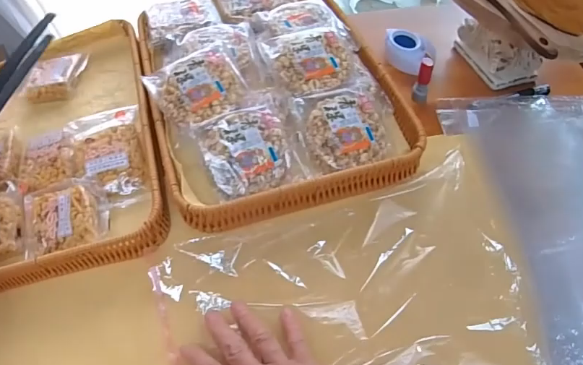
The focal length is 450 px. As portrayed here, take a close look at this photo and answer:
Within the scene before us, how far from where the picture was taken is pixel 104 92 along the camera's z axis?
50.2 centimetres

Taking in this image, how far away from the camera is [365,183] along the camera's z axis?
1.350 feet

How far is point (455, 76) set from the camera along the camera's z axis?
1.724 ft

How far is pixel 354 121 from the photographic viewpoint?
0.420 meters

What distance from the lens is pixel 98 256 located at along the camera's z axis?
36.3 cm

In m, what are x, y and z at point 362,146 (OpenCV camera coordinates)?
(0.068, -0.034, 0.415)

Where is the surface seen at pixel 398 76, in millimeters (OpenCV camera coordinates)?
(133, -130, 520)

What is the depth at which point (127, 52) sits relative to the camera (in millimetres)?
521

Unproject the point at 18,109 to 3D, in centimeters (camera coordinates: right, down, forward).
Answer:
(-34.0, -10.7, 48.9)

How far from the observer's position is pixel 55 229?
369mm

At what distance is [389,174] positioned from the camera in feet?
1.339

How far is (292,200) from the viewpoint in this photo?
39.7 cm
